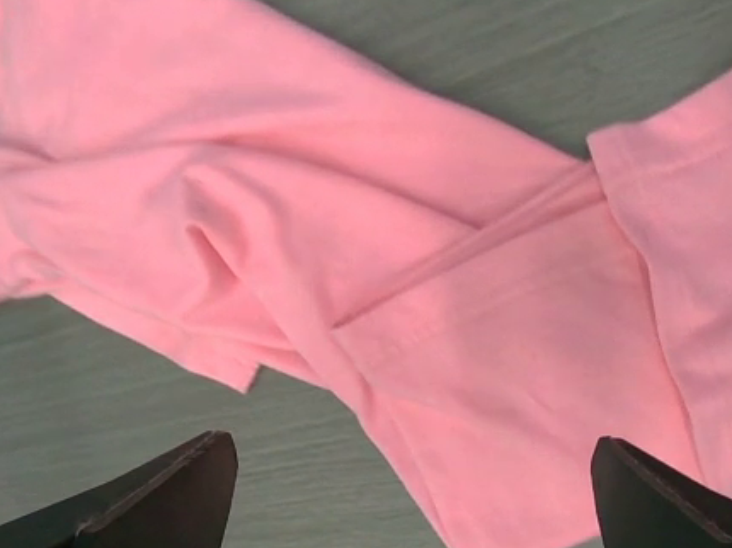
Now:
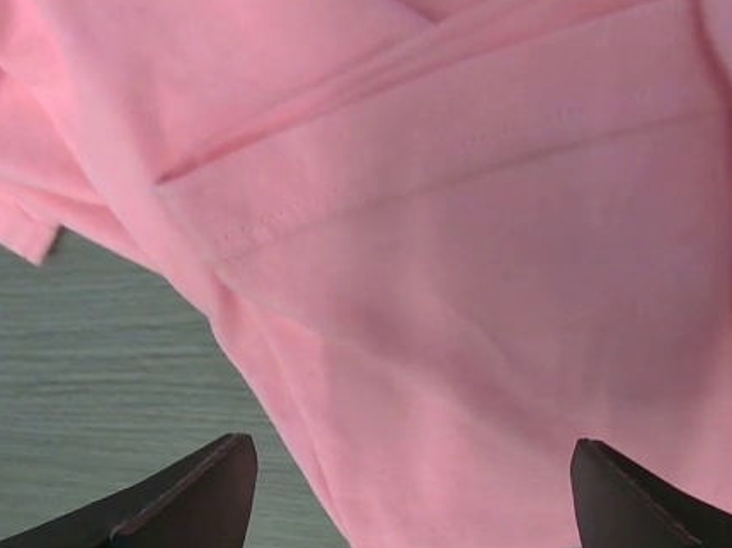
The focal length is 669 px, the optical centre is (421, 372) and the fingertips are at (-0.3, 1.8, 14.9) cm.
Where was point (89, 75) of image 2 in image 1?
[293, 276]
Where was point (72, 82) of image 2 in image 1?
[282, 281]
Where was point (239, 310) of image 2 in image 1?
[376, 402]
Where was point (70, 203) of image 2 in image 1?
[272, 350]
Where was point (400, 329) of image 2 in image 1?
[476, 398]
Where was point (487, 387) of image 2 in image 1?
[532, 427]
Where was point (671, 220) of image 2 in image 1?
[616, 314]
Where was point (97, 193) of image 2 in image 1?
[290, 342]
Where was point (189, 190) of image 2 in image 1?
[350, 330]
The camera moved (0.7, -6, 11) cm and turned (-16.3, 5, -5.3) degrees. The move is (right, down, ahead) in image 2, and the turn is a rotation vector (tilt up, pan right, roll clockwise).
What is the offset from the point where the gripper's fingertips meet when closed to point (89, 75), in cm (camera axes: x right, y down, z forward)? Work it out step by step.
Match in image 1: (293, 276)
Lens distortion: small
Corrected for the turn = (293, 276) rotated by (16.3, -5, 5.3) degrees = (236, 47)
Disparity in x = 236 - 89 = 147 px
Pixels from centre = 236 - 421 = -185 px
Depth = (focal length × move right - pixels from centre × move ahead) / disparity = (669 × 0.7 - (-185) × 11) / 147 = (468.3 - (-2035)) / 147 = 2503.3 / 147 = 17.0 cm
Right of the camera ≈ -8.5 cm
Down from the camera ≈ -7.7 cm
From the fingertips = (right, down, depth) - fingertips = (-8.5, -7.7, 17.0) - (-0.3, 1.8, 14.9) = (-8.2, -9.5, 2.1) cm
Is that point where the fingertips would close? no
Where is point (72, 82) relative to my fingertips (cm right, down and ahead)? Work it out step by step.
Match in image 1: (282, 281)
Lens distortion: small
Corrected for the turn = (282, 281) rotated by (16.3, -5, 5.3) degrees = (224, 51)
Disparity in x = 224 - 72 = 152 px
Pixels from centre = 224 - 421 = -197 px
Depth = (focal length × move right - pixels from centre × move ahead) / disparity = (669 × 0.7 - (-197) × 11) / 152 = (468.3 - (-2167)) / 152 = 2635.3 / 152 = 17.3 cm
Right of the camera = (x - centre x) × depth / focal length = (72 - 421) × 17.3 / 669 = -9.0 cm
Down from the camera = (y - centre y) × depth / focal length = (82 - 372) × 17.3 / 669 = -7.5 cm
From the fingertips = (right, down, depth) - fingertips = (-9.0, -7.5, 17.3) - (-0.3, 1.8, 14.9) = (-8.7, -9.3, 2.4) cm
Is that point where the fingertips would close? no
